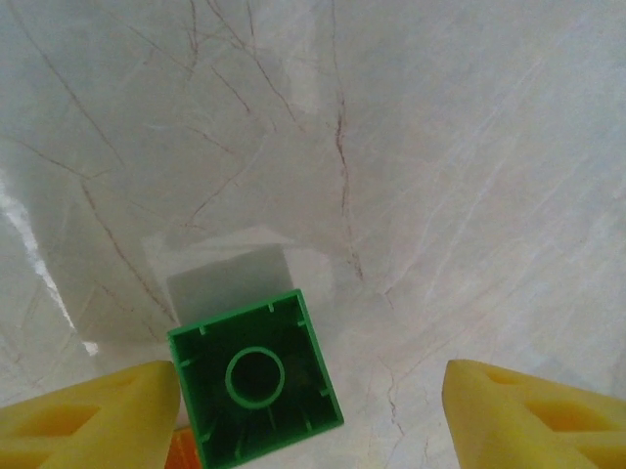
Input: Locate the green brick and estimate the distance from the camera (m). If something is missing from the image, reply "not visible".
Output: (257,381), 0.091 metres
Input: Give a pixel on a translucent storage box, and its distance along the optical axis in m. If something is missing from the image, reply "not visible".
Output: not visible
